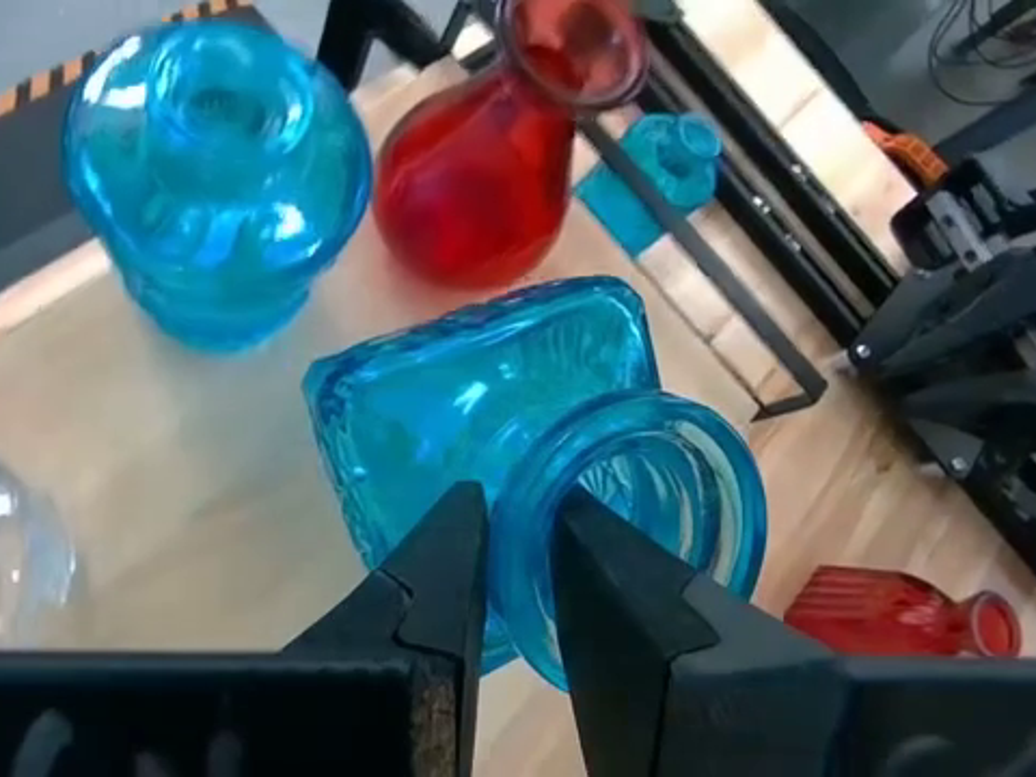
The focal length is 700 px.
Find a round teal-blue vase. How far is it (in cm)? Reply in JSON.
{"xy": [219, 173], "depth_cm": 14.7}
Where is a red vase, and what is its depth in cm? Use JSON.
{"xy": [870, 611], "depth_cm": 40.2}
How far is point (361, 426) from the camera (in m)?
0.127
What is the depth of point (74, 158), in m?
0.152
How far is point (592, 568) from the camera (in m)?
0.080
